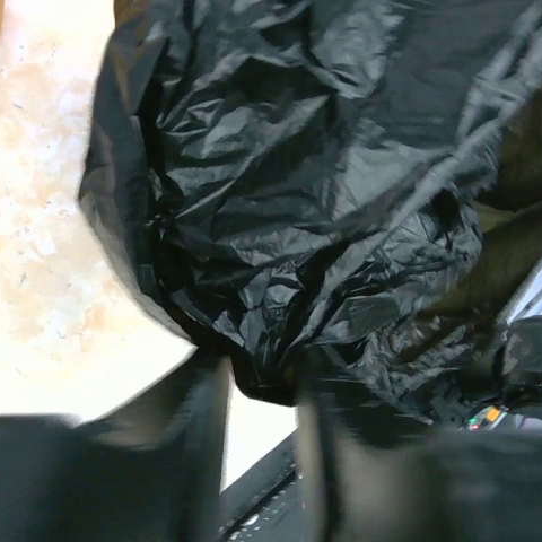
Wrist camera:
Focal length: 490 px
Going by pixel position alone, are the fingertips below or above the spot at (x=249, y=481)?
above
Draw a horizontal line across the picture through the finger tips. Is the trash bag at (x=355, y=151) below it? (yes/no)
no
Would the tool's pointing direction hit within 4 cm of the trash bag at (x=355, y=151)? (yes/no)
no
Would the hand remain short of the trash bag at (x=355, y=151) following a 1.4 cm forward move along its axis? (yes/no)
yes
